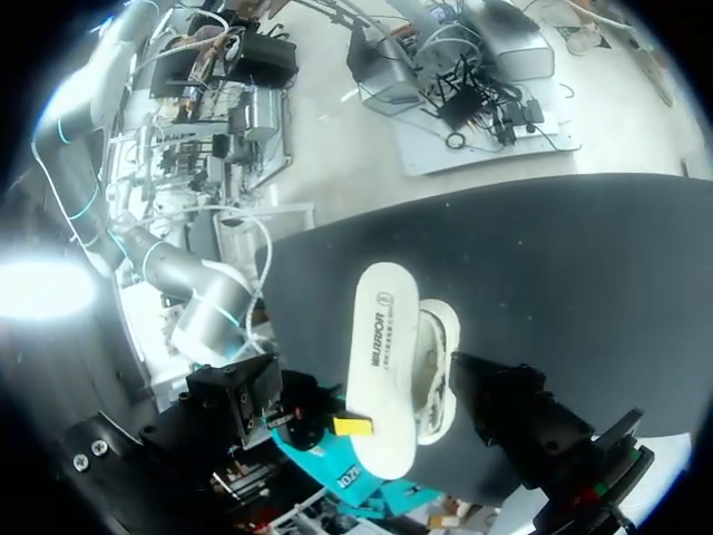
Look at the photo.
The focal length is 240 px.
Tell me how far into the scene the point at column 351, row 120 sits, measured from the camera. In m, please.

1.164 metres.

If I'm looking through this camera, how far away is the point at column 176, row 201, in m?

3.131 metres.

Give me the depth of the point at column 388, row 297. In m, please.

0.200 metres.

Out of the point at column 499, row 255 and the point at column 210, row 217, which is closer in?

The point at column 499, row 255.

